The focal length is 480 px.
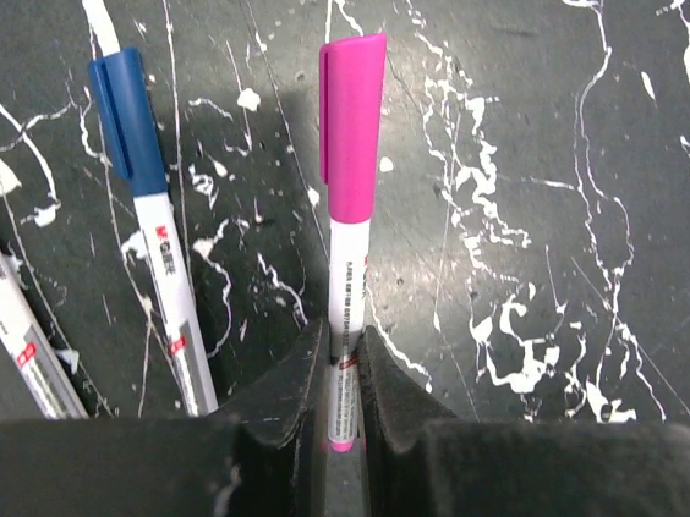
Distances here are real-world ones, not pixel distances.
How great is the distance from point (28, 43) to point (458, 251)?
148mm

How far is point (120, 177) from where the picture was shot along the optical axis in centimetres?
14.8

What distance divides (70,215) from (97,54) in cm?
4.9

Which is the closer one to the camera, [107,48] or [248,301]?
[107,48]

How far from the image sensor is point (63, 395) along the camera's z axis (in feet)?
0.50

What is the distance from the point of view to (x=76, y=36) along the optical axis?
0.455 ft

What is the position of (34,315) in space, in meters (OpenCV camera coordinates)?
(-0.099, 0.018, 0.153)

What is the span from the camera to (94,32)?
5.48 inches

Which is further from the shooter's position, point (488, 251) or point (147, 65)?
point (488, 251)

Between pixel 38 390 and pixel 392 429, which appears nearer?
pixel 392 429

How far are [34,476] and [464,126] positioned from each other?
0.520ft

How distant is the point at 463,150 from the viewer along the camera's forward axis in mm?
167

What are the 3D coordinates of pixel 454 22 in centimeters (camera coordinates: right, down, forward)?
(3.6, -7.7, 15.7)

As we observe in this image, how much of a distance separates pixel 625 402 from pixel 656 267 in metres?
0.06

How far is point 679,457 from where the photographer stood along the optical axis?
3.1 centimetres

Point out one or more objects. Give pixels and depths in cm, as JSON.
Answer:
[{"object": "purple pen", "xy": [350, 237], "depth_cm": 11.6}, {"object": "yellow pen", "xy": [4, 303], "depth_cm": 14.1}, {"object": "blue-capped pen", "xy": [151, 237], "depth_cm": 14.4}]

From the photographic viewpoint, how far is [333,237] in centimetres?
11.9

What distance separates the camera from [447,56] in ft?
0.52
